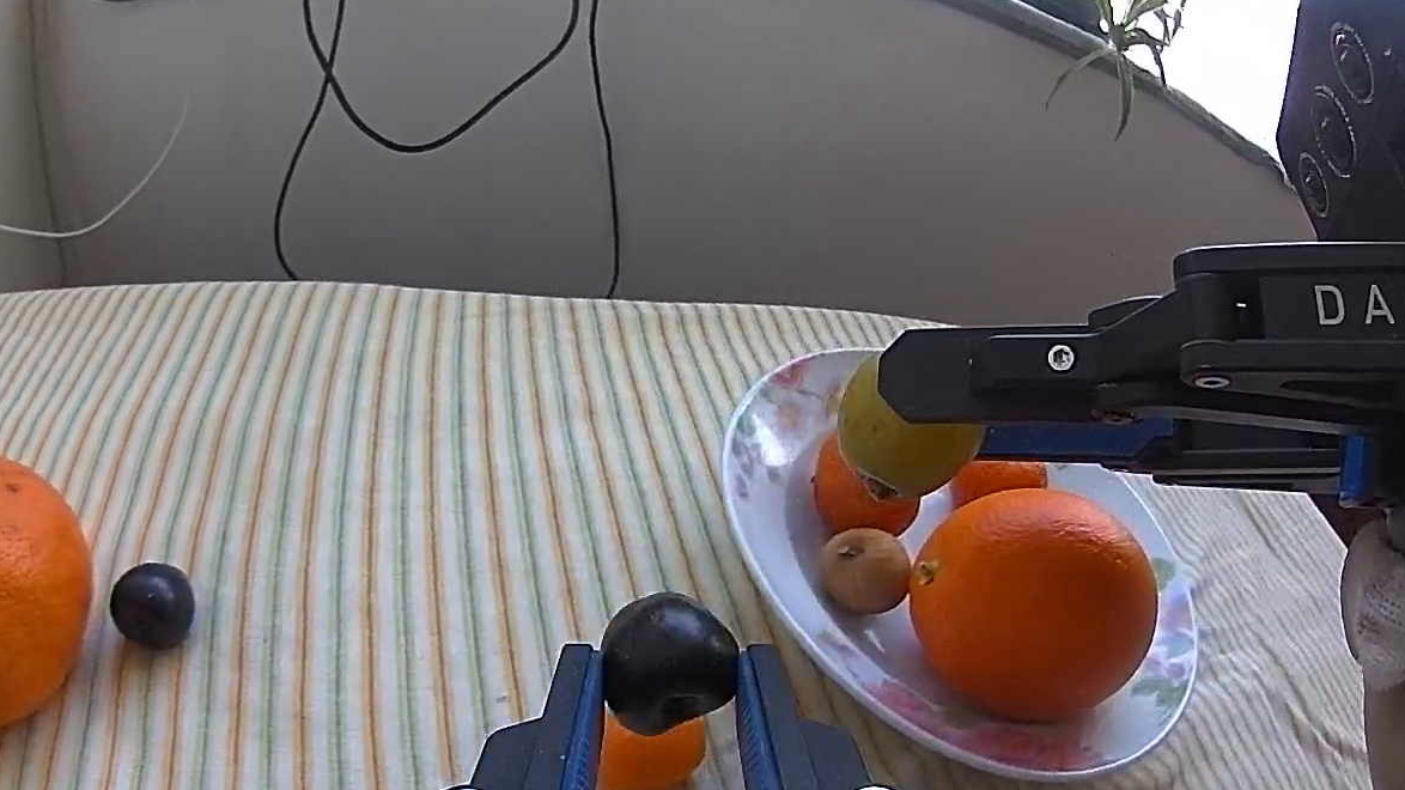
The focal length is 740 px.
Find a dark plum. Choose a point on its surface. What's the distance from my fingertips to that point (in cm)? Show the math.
Where the fingertips would meet: at (669, 667), depth ≈ 13.1 cm
Dark plum: at (668, 664), depth ≈ 11.3 cm
Forward = object depth - fingertip depth = 11.3 - 13.1 = -1.8 cm
Right of the fingertips ≈ 0.0 cm
Down from the fingertips ≈ -0.5 cm
Total distance = √(forward² + right² + down²) = √((-1.8)² + 0.0² + (-0.5)²) = 1.9 cm
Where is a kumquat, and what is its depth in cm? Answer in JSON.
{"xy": [650, 754], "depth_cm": 15.8}
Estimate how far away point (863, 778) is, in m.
0.084
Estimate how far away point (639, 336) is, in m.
0.305
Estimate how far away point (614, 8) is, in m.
0.385
